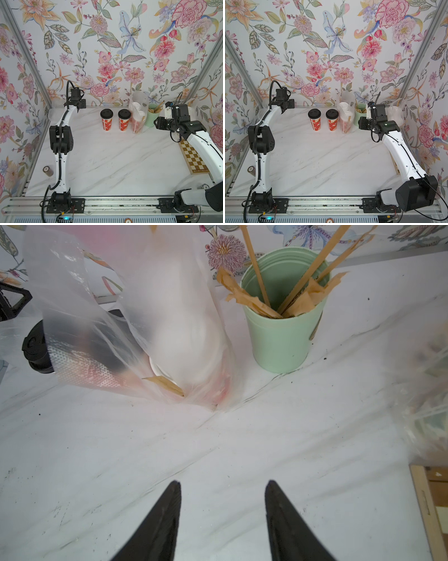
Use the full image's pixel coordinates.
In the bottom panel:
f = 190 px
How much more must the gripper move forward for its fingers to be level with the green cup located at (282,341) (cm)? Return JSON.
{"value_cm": 18.6}
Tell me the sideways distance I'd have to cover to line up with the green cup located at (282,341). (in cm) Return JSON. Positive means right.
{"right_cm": 7.8}
